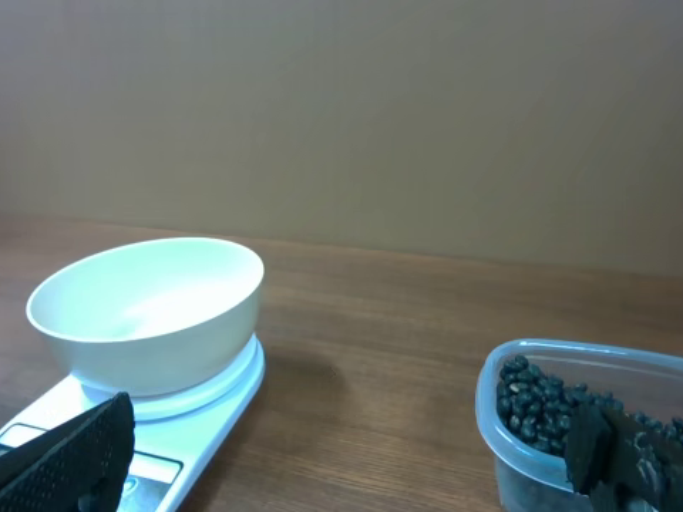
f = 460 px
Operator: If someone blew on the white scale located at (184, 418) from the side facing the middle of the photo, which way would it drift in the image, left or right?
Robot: left
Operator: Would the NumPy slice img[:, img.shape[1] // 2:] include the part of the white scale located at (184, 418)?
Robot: no
